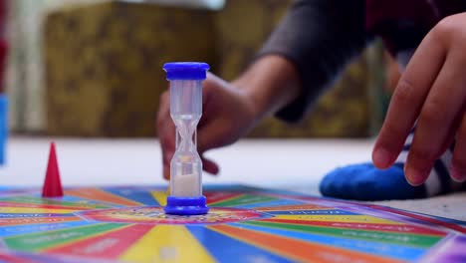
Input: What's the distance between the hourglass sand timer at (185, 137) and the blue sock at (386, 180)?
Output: 184 mm
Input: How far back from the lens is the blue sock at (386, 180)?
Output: 668 mm
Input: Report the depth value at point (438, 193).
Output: 706 mm
